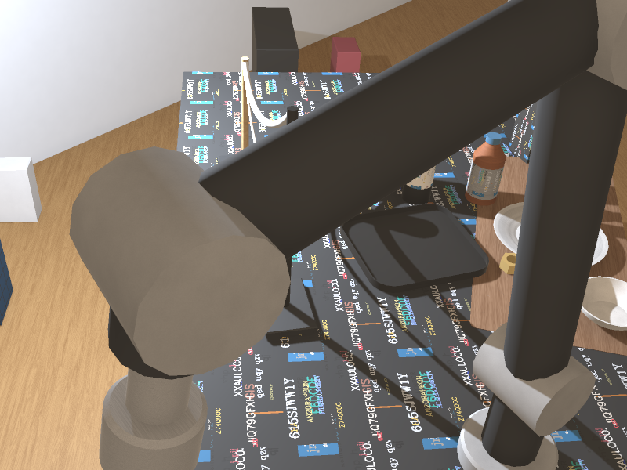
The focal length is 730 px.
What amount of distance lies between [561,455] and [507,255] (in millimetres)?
431

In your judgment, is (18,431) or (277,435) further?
(18,431)

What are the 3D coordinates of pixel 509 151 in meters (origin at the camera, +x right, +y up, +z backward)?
(0.463, 0.198, -1.731)

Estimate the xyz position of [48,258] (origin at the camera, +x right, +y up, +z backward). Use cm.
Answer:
(-98.7, -8.6, -272.8)

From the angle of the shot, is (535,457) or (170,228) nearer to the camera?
(170,228)

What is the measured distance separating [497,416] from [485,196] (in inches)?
26.21

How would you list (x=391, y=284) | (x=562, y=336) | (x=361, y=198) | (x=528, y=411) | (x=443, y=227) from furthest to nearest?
(x=443, y=227)
(x=391, y=284)
(x=528, y=411)
(x=562, y=336)
(x=361, y=198)

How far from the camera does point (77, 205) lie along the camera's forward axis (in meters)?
0.46

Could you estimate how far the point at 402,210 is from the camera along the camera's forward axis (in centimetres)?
149.2

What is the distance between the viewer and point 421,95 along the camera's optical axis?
49.2 centimetres

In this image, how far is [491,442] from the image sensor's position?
3.203 feet

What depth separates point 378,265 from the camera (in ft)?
4.43

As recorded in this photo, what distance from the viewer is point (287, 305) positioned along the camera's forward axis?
4.037ft

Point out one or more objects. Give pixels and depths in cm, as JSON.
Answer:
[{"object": "nut", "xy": [508, 262], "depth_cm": 135.2}, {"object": "bottle", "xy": [486, 171], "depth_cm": 148.9}, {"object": "tray", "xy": [413, 247], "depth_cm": 140.2}, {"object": "bowl", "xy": [606, 302], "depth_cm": 130.0}]

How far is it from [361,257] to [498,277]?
25.4 cm

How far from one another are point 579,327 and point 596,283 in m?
0.11

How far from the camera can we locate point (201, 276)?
0.41 metres

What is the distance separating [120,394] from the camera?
540 mm
